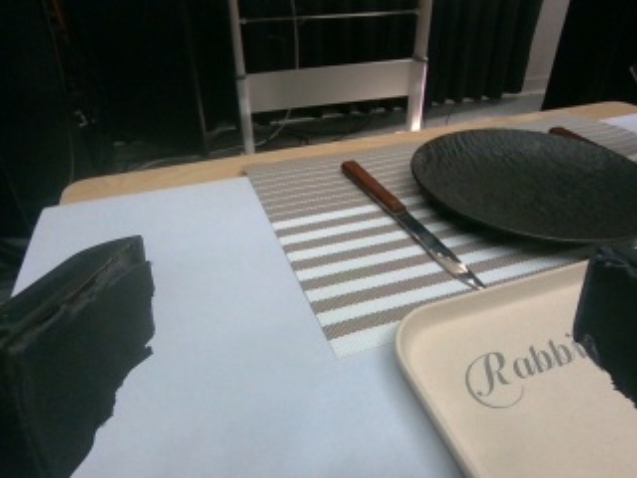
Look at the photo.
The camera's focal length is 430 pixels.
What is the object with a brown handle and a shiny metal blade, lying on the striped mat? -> It is a knife.
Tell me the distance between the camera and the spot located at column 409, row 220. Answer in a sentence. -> Relative to the camera, the spot located at column 409, row 220 sits at a depth of 353 millimetres.
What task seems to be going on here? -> Setting or clearing a table
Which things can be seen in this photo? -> A black plate, a knife with a brown handle, a striped placemat, a beige tray with lettering, a table, a white chair and two dark gripper fingers are in view.
